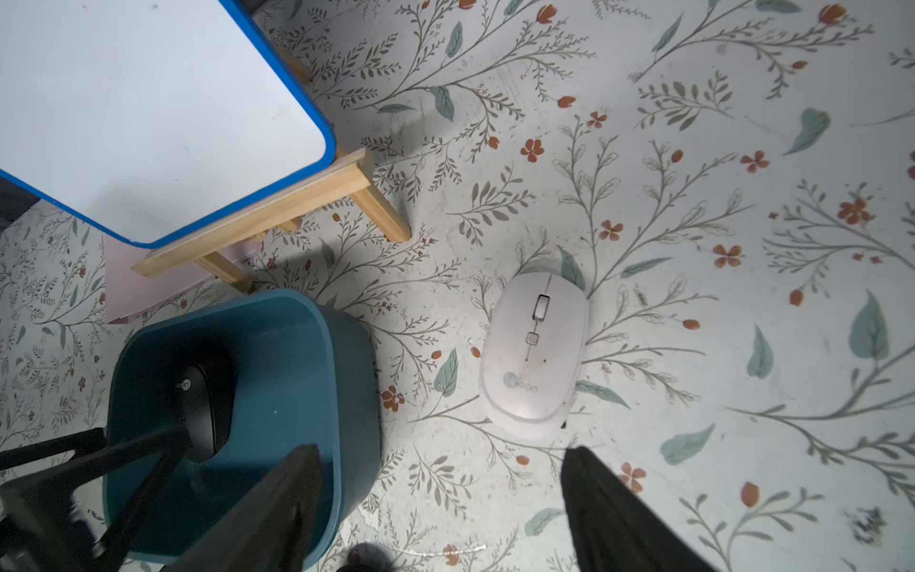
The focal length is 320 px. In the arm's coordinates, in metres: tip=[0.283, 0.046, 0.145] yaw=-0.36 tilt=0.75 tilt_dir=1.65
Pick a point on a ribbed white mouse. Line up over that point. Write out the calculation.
Ribbed white mouse: pixel (535, 340)
Going straight down, the gripper lands at: (511, 406)
Gap right in the image ≈ 0.016 m
Gap up in the image ≈ 0.036 m
Image right, in the arm's axes = (cos(yaw), sin(yaw)) = (cos(-0.36), sin(-0.36)) = (0.936, -0.352)
Image up, in the arm's axes = (-sin(yaw), cos(yaw)) = (0.352, 0.936)
Move = gap right · image right + gap up · image up = 0.016 · (0.936, -0.352) + 0.036 · (0.352, 0.936) = (0.028, 0.028) m
Goal = tip + move = (0.283, 0.046) + (0.028, 0.028) = (0.311, 0.074) m
Length of the move = √(0.028² + 0.028²) = 0.040 m
Lined up to begin with (within 0.02 m)? 0.040 ≥ 0.02, so no
